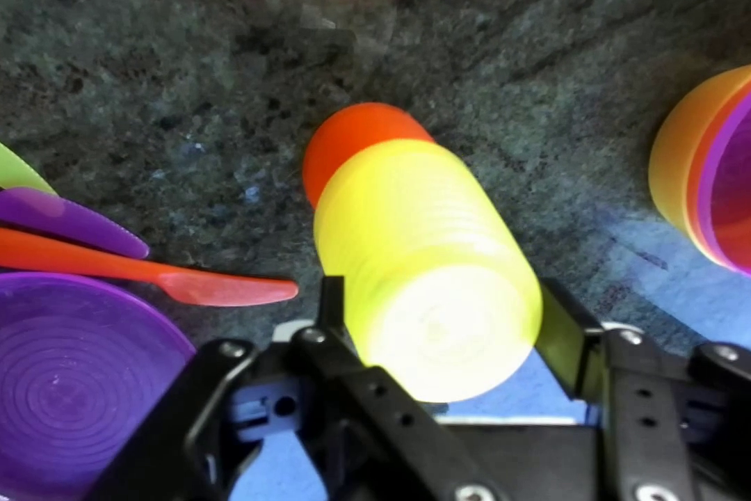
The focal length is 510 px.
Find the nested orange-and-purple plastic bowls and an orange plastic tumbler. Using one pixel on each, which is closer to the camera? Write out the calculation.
Nested orange-and-purple plastic bowls: pixel (672, 160), depth ≈ 28.0 cm
Orange plastic tumbler: pixel (342, 136), depth ≈ 24.5 cm
Compare the depths: 24.5 < 28.0
Closer to the camera: orange plastic tumbler
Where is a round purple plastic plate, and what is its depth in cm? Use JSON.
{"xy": [62, 390], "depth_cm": 30.9}
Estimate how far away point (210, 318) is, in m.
0.310
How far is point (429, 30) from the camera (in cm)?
26.8
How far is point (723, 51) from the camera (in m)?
0.294
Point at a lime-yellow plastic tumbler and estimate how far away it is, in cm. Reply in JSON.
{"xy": [416, 222], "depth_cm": 15.4}
